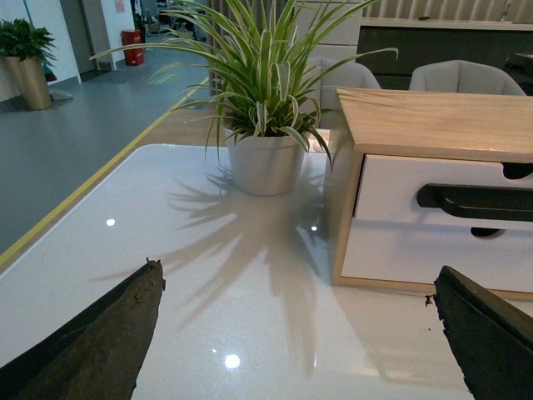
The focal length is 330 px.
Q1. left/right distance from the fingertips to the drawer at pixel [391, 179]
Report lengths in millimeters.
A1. right by 123 mm

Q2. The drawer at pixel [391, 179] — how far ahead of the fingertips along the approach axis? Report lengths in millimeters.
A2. 236 mm

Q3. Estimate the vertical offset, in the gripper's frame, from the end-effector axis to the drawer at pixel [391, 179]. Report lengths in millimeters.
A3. down by 81 mm

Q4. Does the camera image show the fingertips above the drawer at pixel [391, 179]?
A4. no

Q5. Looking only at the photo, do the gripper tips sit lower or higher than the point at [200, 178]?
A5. lower

